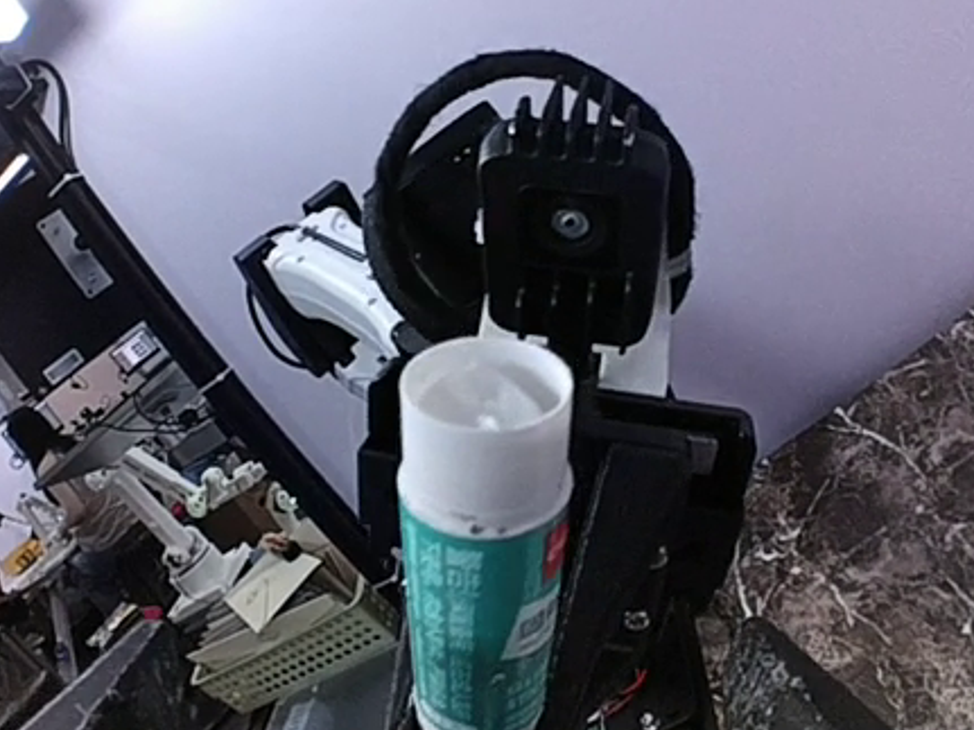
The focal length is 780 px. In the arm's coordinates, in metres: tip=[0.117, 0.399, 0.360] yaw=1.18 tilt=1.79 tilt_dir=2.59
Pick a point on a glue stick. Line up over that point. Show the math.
Glue stick: at (482, 401)
Spot straight below the gripper: below the image
Gap right in the image ≈ 0.024 m
Gap up in the image ≈ 0.005 m
Image right, in the arm's axes = (cos(yaw), sin(yaw)) = (cos(1.18), sin(1.18)) = (0.381, 0.925)
Image up, in the arm's axes = (-sin(yaw), cos(yaw)) = (-0.925, 0.381)
Move = gap right * image right + gap up * image up = 0.024 * (0.381, 0.925) + 0.005 * (-0.925, 0.381) = (0.005, 0.024) m
New position = tip + move = (0.117, 0.399) + (0.005, 0.024) = (0.122, 0.423) m
Distance to move = sqrt(0.005^2 + 0.024^2) = 0.025 m
Lined up to begin with (within 0.02 m)? 0.025 >= 0.02, so no
